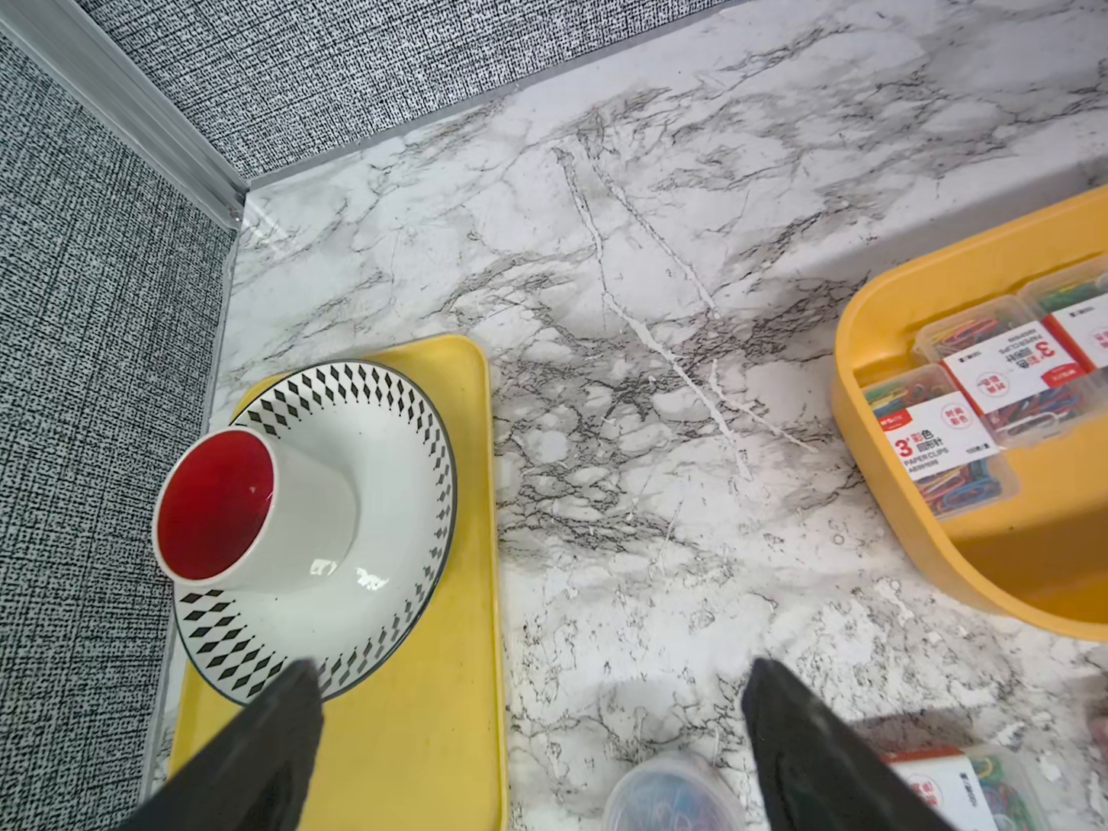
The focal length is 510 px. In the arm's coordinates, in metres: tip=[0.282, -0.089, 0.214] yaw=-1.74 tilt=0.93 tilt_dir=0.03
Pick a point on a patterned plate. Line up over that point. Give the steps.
Patterned plate: pixel (400, 436)
Spot straight below the gripper: (619, 661)
Error right in the picture: about -0.133 m
Error up in the picture: about 0.126 m
Picture right, in the arm's axes = (cos(yaw), sin(yaw)) = (cos(-1.74), sin(-1.74)) = (-0.168, -0.986)
Picture up, in the arm's axes = (-sin(yaw), cos(yaw)) = (0.986, -0.168)
Move = error right * picture right + error up * picture up = -0.133 * (-0.168, -0.986) + 0.126 * (0.986, -0.168) = (0.147, 0.110) m
New position = tip + move = (0.282, -0.089) + (0.147, 0.110) = (0.429, 0.021) m
Length of the move = sqrt(0.147^2 + 0.110^2) = 0.184 m
Already lined up (within 0.02 m)? 0.184 >= 0.02, so no
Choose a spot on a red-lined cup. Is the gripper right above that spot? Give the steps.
Red-lined cup: pixel (291, 514)
Spot straight below the gripper: (619, 661)
Error right in the picture: about -0.164 m
Error up in the picture: about 0.067 m
Picture right, in the arm's axes = (cos(yaw), sin(yaw)) = (cos(-1.74), sin(-1.74)) = (-0.168, -0.986)
Picture up, in the arm's axes = (-sin(yaw), cos(yaw)) = (0.986, -0.168)
Move = error right * picture right + error up * picture up = -0.164 * (-0.168, -0.986) + 0.067 * (0.986, -0.168) = (0.094, 0.150) m
New position = tip + move = (0.282, -0.089) + (0.094, 0.150) = (0.376, 0.061) m
Length of the move = sqrt(0.094^2 + 0.150^2) = 0.177 m
Lined up (within 0.02 m)? 0.177 >= 0.02, so no
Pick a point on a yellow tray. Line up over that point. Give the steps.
Yellow tray: pixel (457, 759)
Spot straight below the gripper: (619, 661)
Error right in the picture: about -0.090 m
Error up in the picture: about -0.046 m
Picture right, in the arm's axes = (cos(yaw), sin(yaw)) = (cos(-1.74), sin(-1.74)) = (-0.168, -0.986)
Picture up, in the arm's axes = (-sin(yaw), cos(yaw)) = (0.986, -0.168)
Move = error right * picture right + error up * picture up = -0.090 * (-0.168, -0.986) + (-0.046) * (0.986, -0.168) = (-0.030, 0.096) m
New position = tip + move = (0.282, -0.089) + (-0.030, 0.096) = (0.252, 0.007) m
Length of the move = sqrt((-0.030)^2 + 0.096^2) = 0.101 m
Already lined up (within 0.02 m)? 0.101 >= 0.02, so no
